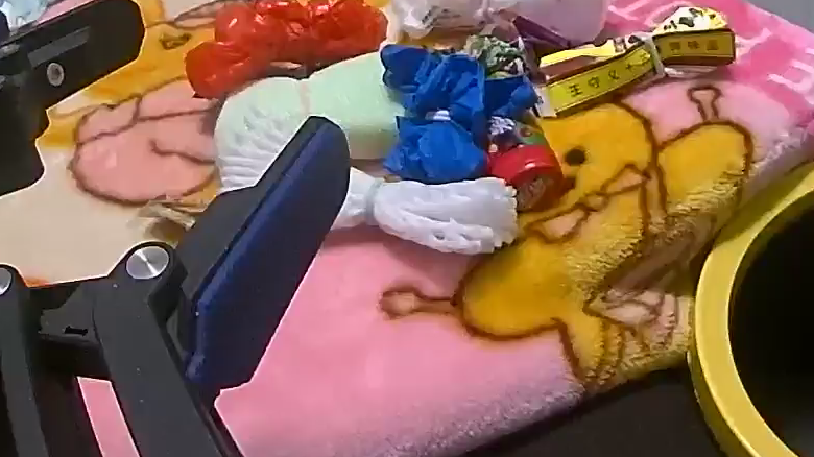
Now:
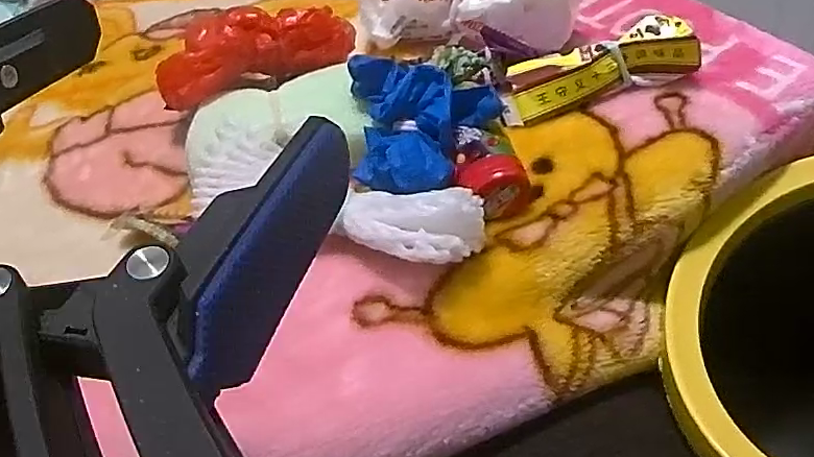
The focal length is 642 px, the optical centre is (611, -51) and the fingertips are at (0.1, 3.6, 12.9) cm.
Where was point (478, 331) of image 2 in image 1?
[506, 323]
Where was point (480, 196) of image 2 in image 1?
[513, 187]
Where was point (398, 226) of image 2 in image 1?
[428, 216]
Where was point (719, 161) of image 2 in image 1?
[751, 154]
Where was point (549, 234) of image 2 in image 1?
[580, 226]
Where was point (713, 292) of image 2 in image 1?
[743, 286]
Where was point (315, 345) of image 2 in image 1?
[338, 338]
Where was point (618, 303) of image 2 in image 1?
[648, 296]
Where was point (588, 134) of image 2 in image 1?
[620, 125]
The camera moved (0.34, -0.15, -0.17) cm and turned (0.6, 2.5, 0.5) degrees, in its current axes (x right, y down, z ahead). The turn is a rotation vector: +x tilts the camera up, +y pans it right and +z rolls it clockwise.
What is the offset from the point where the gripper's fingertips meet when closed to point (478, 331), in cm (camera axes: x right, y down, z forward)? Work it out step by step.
Same point in image 1: (506, 323)
Lens distortion: too large to triangulate
Estimated depth ≈ 22.5 cm
Right of the camera ≈ -5.4 cm
Down from the camera ≈ 15.7 cm
From the fingertips = (right, down, depth) - fingertips = (-5.4, 15.7, 22.5) - (0.1, 3.6, 12.9) = (-5.5, 12.1, 9.6) cm
Between the fingers? no
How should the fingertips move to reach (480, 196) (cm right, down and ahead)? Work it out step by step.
Same point in image 1: (513, 187)
Lens distortion: too large to triangulate
Estimated depth ≈ 27.5 cm
Right of the camera ≈ -6.0 cm
Down from the camera ≈ 11.4 cm
From the fingertips = (right, down, depth) - fingertips = (-6.0, 11.4, 27.5) - (0.1, 3.6, 12.9) = (-6.1, 7.8, 14.6) cm
Between the fingers? no
